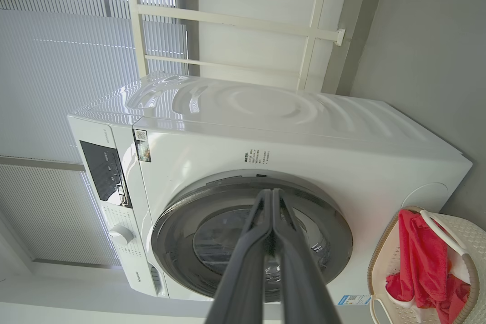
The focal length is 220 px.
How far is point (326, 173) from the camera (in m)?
0.441
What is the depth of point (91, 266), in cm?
201.4
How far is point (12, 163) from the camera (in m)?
1.441
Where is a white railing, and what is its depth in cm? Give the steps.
Pixel: (311, 32)
Edges: (134, 43), (341, 43)
Apparent size = 341 - 134 = 207 px
Actual size ≈ 97.7 cm
Depth = focal length * actual size / apparent size = 220 * 97.7 / 207 = 103.8 cm
